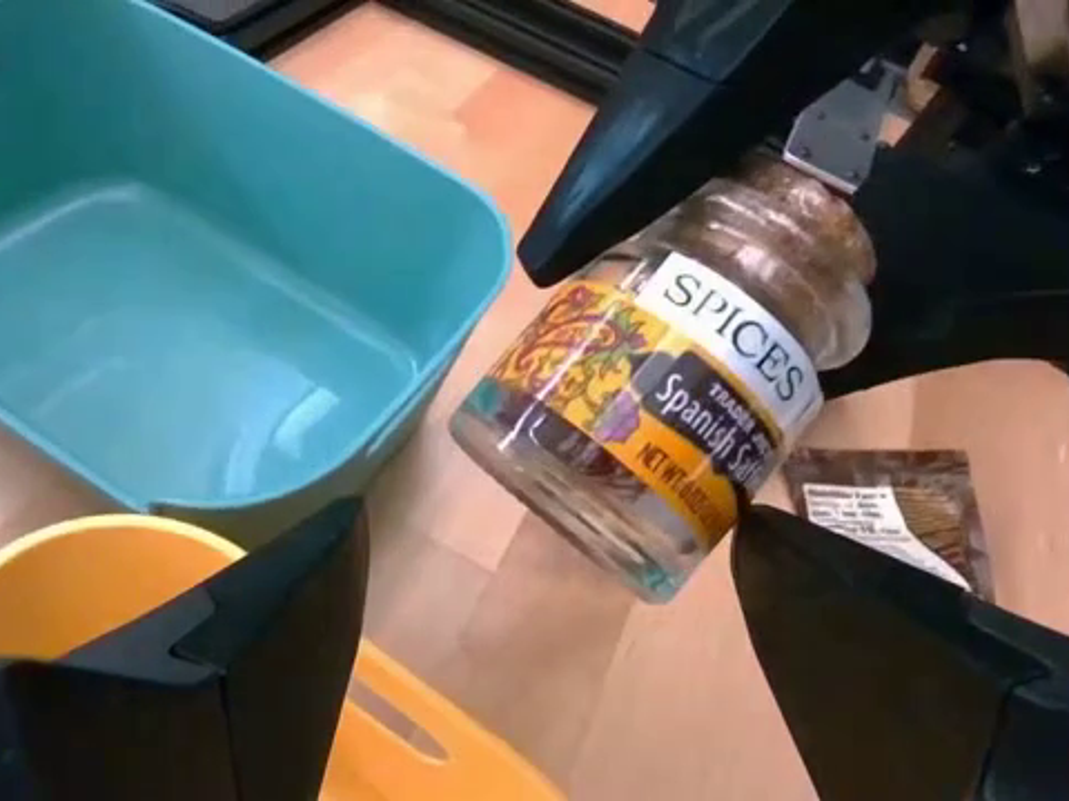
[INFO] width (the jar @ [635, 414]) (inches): 1.4
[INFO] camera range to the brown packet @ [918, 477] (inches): 12.5
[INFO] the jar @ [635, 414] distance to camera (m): 0.090
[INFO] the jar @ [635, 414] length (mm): 59
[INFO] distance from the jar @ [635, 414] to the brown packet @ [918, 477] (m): 0.291
